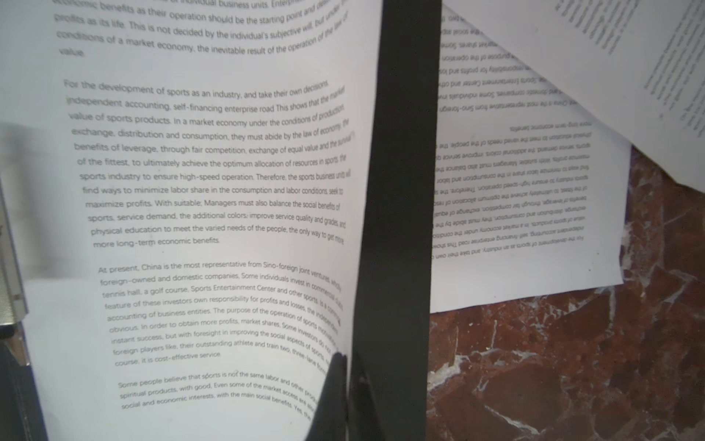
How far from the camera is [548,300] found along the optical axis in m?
0.18

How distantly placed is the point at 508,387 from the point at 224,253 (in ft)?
0.71

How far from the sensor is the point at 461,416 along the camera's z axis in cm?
18.1

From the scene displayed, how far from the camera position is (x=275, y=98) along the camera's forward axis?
0.411 ft

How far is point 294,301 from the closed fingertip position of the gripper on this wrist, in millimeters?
58

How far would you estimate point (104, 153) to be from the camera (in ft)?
0.39

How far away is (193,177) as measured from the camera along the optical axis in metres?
0.13

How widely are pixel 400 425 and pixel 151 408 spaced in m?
0.16

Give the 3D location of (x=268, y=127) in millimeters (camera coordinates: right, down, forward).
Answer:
(-38, -45, 127)

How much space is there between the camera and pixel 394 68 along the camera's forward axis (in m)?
0.14

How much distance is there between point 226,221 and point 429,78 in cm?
13.4

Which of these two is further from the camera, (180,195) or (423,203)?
(423,203)

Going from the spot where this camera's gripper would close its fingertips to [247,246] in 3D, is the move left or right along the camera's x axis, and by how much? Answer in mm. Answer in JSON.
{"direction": "left", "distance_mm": 51}

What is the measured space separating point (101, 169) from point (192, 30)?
0.248 feet

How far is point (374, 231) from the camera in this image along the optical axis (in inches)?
5.90

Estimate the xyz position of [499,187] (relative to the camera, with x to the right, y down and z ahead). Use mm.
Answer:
(99, -21, 157)

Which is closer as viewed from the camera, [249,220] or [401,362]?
[249,220]

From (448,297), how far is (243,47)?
0.18 m

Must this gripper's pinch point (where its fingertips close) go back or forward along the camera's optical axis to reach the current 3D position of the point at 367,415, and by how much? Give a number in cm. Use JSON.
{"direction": "back", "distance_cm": 3.0}

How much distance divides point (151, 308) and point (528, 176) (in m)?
0.23

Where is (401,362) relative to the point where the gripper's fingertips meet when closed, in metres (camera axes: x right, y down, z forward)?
(0.040, 0.038, 0.072)

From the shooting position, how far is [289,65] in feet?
0.41

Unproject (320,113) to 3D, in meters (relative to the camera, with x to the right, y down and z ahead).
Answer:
(-0.012, -0.053, 0.130)

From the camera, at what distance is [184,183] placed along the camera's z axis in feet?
0.41
